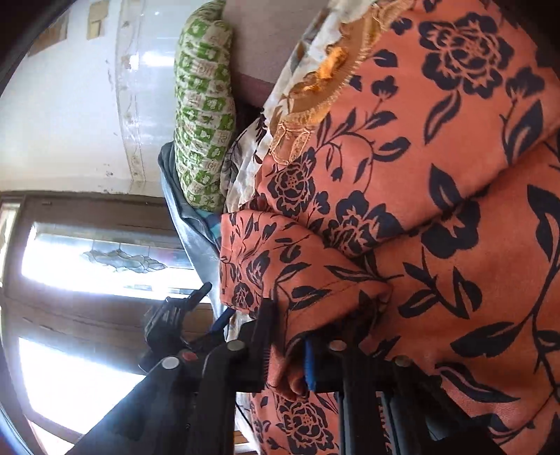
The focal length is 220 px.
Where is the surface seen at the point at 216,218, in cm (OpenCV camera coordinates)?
(-17.9, -7.7, 55.2)

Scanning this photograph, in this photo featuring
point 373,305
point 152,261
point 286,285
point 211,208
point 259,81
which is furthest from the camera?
point 152,261

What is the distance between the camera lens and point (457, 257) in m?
0.07

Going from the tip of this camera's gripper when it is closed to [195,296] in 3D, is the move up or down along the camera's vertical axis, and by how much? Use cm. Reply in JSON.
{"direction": "down", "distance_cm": 4.2}

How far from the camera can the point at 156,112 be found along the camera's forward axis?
66.6cm

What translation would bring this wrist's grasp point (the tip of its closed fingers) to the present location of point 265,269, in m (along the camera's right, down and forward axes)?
(-0.014, -0.021, 0.023)

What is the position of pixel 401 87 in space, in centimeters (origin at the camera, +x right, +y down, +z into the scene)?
(7.4, -10.1, 9.2)

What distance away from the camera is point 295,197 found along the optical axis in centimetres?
21.3

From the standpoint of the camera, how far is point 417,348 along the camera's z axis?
8.5cm

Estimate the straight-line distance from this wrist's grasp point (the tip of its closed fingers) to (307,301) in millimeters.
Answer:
28

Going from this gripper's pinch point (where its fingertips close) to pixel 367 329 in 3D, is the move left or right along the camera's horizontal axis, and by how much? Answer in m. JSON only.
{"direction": "right", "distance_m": 0.046}

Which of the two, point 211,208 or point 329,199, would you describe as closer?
point 329,199

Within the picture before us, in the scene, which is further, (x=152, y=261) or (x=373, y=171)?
(x=152, y=261)

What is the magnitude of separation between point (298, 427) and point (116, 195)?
1.41 metres

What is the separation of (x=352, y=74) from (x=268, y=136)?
0.24 m

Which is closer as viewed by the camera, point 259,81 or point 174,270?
point 259,81

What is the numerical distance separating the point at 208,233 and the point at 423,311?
1.835 feet

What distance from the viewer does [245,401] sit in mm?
315

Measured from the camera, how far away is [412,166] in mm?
90

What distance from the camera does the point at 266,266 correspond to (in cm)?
15.3

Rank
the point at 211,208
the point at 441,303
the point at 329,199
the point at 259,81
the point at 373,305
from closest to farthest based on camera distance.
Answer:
the point at 441,303 → the point at 373,305 → the point at 329,199 → the point at 259,81 → the point at 211,208

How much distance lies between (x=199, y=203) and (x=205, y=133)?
211 millimetres

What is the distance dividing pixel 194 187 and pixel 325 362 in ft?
1.76

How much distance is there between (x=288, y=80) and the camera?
0.900 feet

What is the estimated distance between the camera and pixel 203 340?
0.33 m

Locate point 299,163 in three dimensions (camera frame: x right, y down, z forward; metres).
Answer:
(0.017, -0.088, 0.215)

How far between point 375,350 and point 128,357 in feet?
3.73
